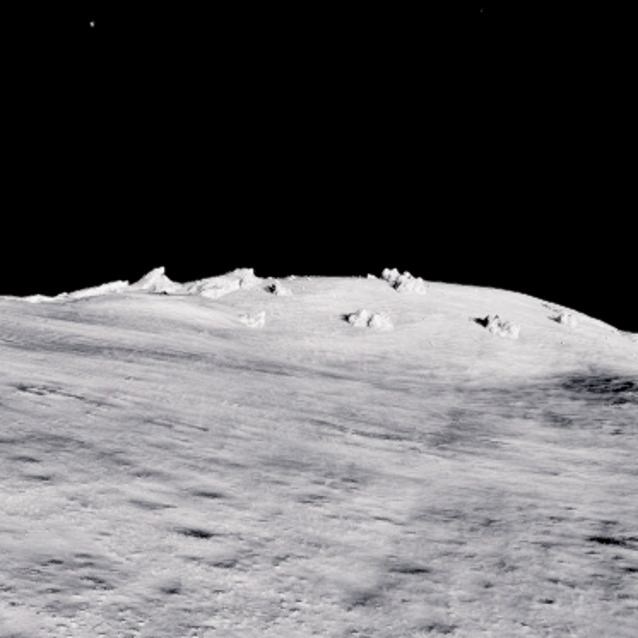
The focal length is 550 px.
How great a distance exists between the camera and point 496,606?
30.2 feet

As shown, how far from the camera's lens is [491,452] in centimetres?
2360

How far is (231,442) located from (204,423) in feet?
5.96

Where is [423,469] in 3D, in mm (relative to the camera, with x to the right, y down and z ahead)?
(3358, 5060, 18269)

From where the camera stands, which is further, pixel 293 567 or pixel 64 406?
pixel 64 406

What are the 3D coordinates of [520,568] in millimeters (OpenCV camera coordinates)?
(3979, 5053, 11151)

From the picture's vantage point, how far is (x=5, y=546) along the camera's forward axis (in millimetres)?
7193

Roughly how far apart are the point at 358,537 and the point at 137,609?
5467 mm

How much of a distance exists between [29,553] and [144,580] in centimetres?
171

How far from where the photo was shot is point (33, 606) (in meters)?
6.07

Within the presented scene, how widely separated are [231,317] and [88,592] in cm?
7154

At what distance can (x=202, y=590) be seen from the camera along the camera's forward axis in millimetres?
7461

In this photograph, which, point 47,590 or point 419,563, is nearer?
point 47,590

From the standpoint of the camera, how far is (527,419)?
120 feet

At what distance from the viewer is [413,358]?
7486 centimetres

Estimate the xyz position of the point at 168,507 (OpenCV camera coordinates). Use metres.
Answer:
(-2.92, 3.67, 10.05)

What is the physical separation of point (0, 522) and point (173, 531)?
9.19ft

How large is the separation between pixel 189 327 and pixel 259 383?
120 ft

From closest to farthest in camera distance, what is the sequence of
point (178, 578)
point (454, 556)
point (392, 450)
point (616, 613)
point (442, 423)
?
point (178, 578), point (616, 613), point (454, 556), point (392, 450), point (442, 423)

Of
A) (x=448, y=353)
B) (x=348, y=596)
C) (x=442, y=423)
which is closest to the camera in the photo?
(x=348, y=596)

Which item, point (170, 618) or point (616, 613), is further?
point (616, 613)

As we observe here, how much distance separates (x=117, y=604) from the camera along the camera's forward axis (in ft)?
21.6

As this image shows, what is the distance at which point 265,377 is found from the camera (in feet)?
107
